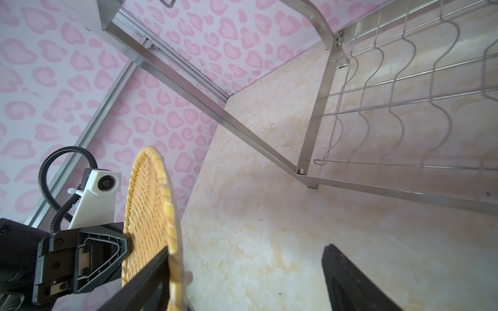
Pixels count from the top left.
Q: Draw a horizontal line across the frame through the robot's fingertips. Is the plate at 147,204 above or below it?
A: Above.
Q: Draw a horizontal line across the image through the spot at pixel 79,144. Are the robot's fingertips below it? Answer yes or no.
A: Yes.
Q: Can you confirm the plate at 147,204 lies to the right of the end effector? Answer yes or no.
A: No.
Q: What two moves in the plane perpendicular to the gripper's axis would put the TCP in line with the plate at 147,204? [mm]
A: Left 101 millimeters / down 30 millimeters.
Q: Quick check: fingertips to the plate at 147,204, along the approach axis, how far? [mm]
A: 72 millimeters.
